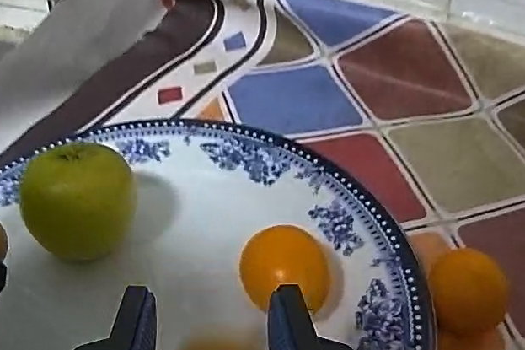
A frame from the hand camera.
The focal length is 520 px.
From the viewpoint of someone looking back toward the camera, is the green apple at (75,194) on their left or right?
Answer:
right
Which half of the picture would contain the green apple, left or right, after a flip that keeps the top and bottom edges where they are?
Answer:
right
